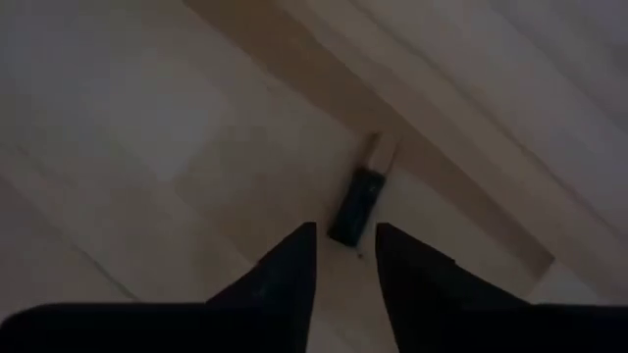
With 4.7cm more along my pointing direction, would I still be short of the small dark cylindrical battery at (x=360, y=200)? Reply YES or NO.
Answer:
NO
